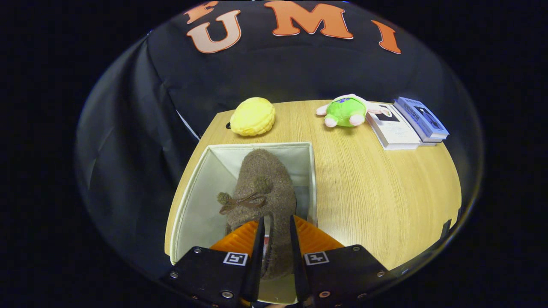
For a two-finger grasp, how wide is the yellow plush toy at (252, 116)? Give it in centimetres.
14.9

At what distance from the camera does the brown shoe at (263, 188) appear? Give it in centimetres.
17.5

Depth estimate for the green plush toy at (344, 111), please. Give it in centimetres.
36.3

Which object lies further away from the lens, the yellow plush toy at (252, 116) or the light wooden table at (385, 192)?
yellow plush toy

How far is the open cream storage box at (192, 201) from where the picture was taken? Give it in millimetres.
199

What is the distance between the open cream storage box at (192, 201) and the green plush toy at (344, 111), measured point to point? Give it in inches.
17.9

